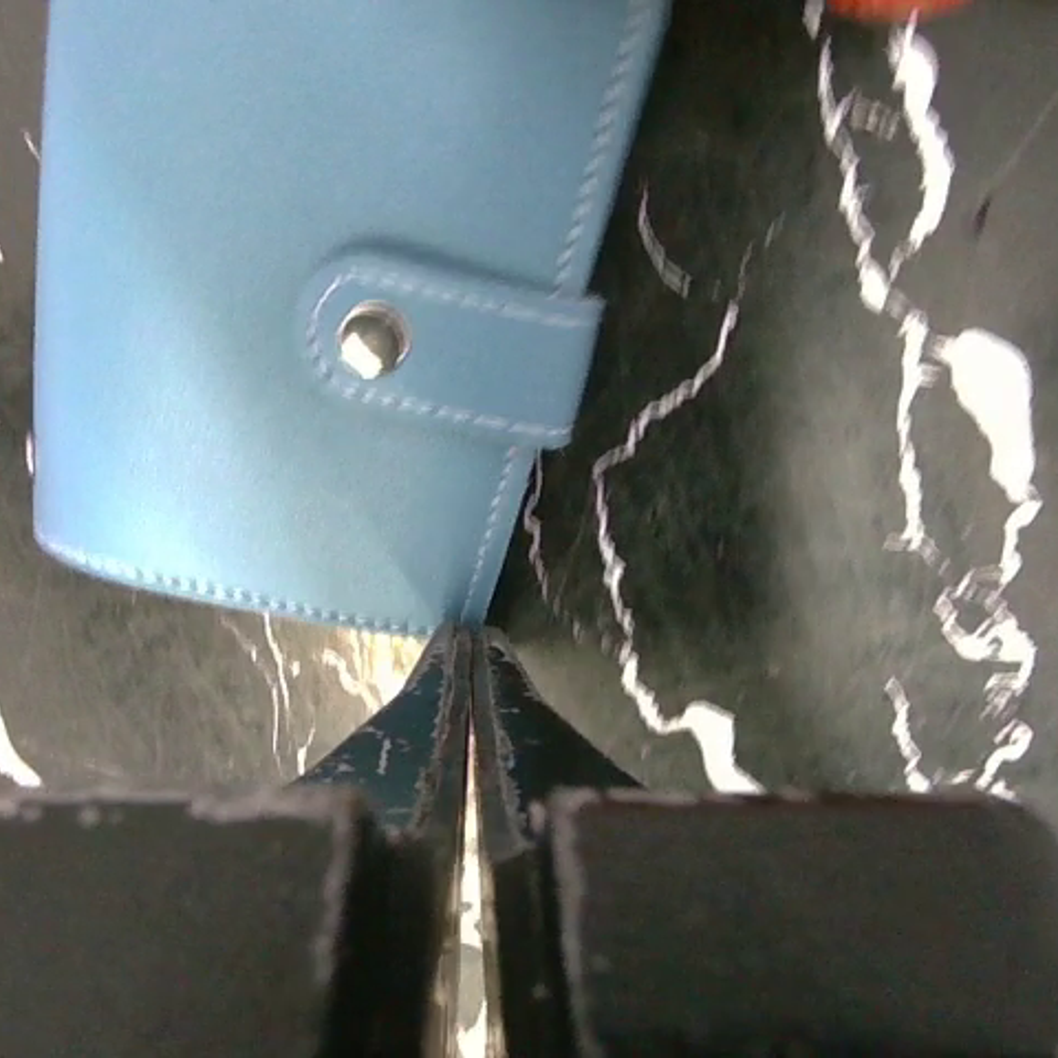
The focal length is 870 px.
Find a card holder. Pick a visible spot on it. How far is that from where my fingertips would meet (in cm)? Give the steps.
Where the fingertips would meet: at (472, 651), depth ≈ 14.9 cm
Card holder: at (325, 210), depth ≈ 11.8 cm
Ahead = object depth − fingertip depth = 11.8 − 14.9 = -3.1 cm
Right of the fingertips ≈ -2.0 cm
Down from the fingertips ≈ -6.4 cm
Distance = √(ahead² + right² + down²) = √((-3.1)² + (-2.0)² + (-6.4)²) = 7.4 cm
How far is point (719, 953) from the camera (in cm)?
3.1
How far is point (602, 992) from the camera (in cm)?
3.0
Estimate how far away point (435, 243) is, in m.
0.120
